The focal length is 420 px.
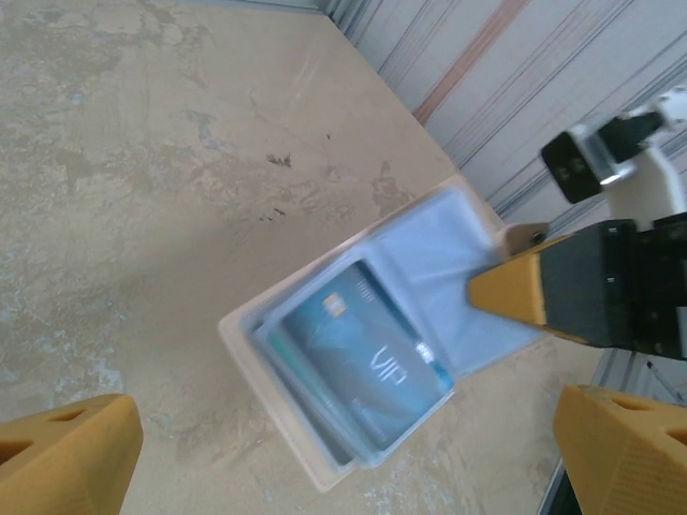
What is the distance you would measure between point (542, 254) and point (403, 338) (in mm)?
82

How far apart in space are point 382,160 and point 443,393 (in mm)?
408

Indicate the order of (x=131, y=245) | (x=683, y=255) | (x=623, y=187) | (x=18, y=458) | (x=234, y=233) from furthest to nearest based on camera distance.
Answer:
(x=234, y=233)
(x=131, y=245)
(x=623, y=187)
(x=683, y=255)
(x=18, y=458)

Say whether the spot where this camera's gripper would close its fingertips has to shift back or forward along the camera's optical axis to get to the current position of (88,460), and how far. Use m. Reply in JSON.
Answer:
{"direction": "back", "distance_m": 0.017}

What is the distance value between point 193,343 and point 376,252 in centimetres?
16.9

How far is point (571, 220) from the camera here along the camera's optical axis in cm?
65.3

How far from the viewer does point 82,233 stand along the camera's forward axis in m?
0.313

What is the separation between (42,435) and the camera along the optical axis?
0.072m

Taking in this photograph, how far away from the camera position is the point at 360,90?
25.57 inches

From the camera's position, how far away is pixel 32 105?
1.146ft

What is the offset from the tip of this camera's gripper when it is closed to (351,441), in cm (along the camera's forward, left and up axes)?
(11.2, -0.5, -5.8)

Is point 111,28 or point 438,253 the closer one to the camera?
point 438,253

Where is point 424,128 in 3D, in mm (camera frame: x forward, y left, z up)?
(762, -156, 231)

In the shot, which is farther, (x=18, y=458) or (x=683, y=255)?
(x=683, y=255)

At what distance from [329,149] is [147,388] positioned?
0.351 metres

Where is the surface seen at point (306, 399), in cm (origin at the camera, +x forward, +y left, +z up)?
(20.7, 1.6, -7.2)

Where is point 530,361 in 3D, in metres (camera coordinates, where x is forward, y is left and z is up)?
(0.500, -0.230, -0.128)

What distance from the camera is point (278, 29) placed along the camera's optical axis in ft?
2.051

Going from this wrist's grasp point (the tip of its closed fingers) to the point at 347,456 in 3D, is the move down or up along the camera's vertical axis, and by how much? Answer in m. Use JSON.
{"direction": "down", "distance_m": 0.067}

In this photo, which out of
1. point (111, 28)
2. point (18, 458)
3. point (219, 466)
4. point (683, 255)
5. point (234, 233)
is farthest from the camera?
point (111, 28)

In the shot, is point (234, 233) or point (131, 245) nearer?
point (131, 245)

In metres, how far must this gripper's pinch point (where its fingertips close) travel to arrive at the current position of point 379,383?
0.124

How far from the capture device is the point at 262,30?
0.600m

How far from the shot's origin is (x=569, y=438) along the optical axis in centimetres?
8.9

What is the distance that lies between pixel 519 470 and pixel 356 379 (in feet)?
0.957

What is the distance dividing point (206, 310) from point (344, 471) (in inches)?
6.83

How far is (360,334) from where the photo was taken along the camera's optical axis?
21.4cm
